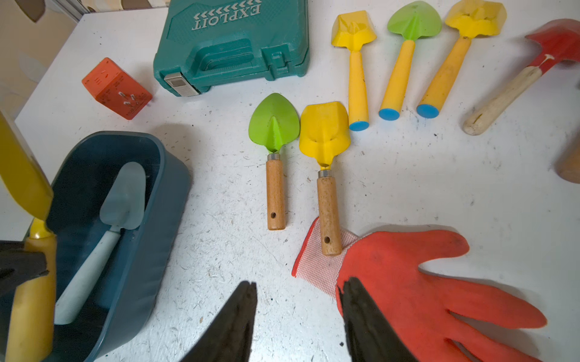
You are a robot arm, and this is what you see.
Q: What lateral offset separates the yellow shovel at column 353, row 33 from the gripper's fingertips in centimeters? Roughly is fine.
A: Right 8 centimeters
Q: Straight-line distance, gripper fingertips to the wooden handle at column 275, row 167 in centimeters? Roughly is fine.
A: 17 centimeters
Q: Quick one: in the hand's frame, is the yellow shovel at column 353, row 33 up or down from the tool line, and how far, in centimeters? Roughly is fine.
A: Up 13 centimeters
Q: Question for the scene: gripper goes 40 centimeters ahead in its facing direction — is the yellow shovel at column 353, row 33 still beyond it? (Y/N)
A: N
